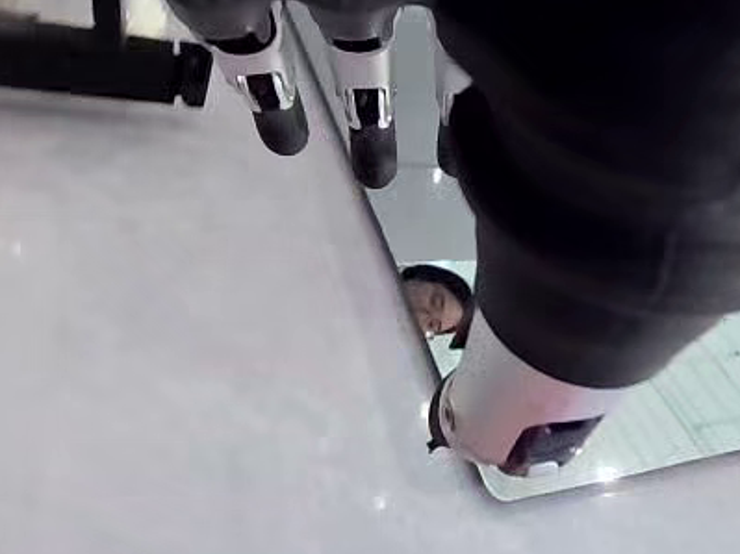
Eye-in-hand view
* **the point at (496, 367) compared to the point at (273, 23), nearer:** The point at (496, 367).
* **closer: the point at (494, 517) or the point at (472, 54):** The point at (472, 54).
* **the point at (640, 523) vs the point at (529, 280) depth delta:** 23 centimeters.
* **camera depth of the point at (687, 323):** 7 centimeters.
